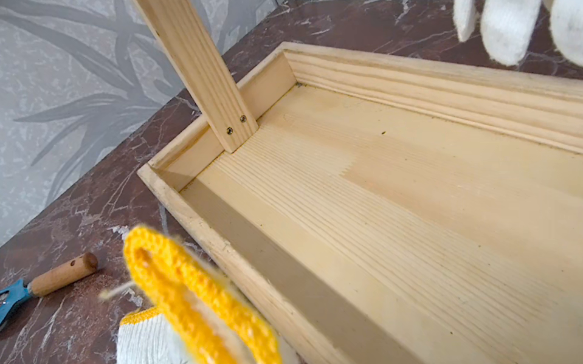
From this vantage point, how far off is the blue rake at (25, 295)?
(a) 164.8 centimeters
(b) 87.3 centimeters
(c) 311.2 centimeters
(d) 46.2 centimeters
(d)
Tell me if the point at (271, 236) is farther away than the point at (418, 340).
(a) No
(b) Yes
(b)
Report the depth value at the point at (411, 178).
(a) 20.8 centimeters
(b) 12.7 centimeters
(c) 34.2 centimeters
(c)
what is distance of the point at (290, 248) to the camera
(a) 22.2 centimeters
(b) 34.7 centimeters
(b)
